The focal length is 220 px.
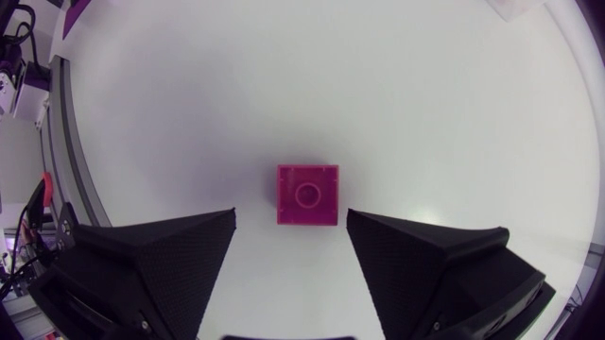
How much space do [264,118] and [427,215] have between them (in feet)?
0.42

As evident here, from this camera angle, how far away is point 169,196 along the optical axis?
0.14 m

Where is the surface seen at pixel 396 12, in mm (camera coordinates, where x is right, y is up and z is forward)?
(84, 120, 131)

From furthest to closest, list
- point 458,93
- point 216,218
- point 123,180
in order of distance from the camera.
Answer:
point 123,180 → point 458,93 → point 216,218

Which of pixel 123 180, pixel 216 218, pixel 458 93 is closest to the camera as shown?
pixel 216 218

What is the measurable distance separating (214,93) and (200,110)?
15mm

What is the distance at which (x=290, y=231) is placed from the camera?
0.13 m

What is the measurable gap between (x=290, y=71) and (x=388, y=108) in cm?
7.0

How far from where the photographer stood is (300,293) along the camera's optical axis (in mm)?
130

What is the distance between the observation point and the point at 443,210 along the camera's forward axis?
0.12 metres

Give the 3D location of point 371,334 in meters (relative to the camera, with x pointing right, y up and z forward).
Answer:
(0.063, -0.142, 0.121)

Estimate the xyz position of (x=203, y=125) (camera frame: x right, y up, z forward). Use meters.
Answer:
(-0.063, 0.024, 0.141)

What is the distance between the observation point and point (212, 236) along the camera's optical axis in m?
0.08

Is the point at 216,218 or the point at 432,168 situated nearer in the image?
the point at 216,218

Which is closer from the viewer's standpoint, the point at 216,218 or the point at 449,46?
the point at 216,218

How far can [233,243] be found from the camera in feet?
0.45

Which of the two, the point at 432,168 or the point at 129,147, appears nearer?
the point at 432,168

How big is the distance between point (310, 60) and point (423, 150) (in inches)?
3.87

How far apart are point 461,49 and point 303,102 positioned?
0.15m

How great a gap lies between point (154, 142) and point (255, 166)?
8.8 centimetres

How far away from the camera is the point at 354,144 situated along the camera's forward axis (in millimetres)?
131

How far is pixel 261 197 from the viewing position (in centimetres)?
13.5

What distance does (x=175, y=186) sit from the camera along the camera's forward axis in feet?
0.46
